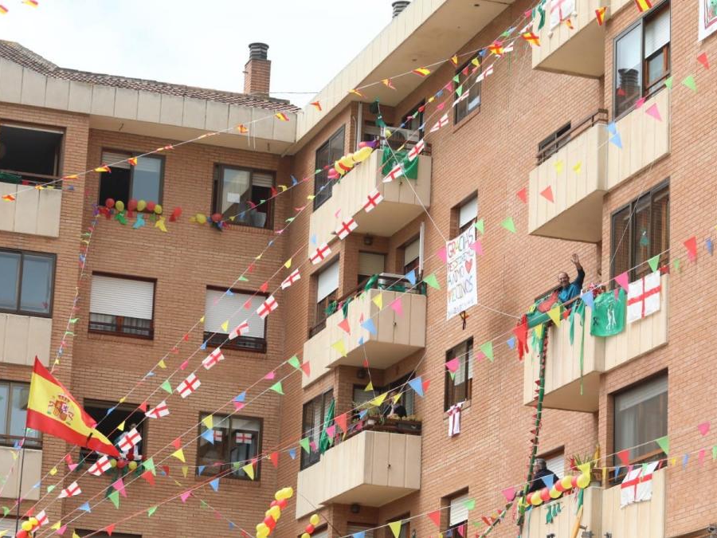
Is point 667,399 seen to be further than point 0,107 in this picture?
No

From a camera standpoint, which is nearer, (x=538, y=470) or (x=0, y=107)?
(x=538, y=470)

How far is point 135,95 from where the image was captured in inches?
1705

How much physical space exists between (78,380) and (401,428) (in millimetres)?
8499

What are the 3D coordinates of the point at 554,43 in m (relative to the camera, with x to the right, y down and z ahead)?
(3.12, -3.59, 31.03)

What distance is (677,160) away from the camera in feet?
88.8

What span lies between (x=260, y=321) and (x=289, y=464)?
3.73m

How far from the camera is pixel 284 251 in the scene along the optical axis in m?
44.8

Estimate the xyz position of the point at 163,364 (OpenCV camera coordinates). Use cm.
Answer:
(-424, 208, 4241)

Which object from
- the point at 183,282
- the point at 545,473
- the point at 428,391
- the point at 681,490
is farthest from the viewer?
the point at 183,282

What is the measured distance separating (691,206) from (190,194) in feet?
64.7

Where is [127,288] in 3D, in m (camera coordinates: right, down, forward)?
(-5.14, 0.44, 43.25)

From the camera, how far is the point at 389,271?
40374 mm

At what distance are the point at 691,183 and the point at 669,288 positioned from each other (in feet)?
4.82

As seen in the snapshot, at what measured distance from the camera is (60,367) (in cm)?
4104

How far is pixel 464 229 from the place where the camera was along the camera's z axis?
3709 cm

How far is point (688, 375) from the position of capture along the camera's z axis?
25.8 m

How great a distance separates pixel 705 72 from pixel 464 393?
10.5 metres

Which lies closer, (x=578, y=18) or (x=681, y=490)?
(x=681, y=490)

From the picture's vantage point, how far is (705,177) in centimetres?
2631

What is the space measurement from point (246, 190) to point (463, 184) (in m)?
9.16

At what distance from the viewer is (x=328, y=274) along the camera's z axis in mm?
42063

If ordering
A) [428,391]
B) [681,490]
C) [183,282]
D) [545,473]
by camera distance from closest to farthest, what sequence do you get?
[681,490]
[545,473]
[428,391]
[183,282]
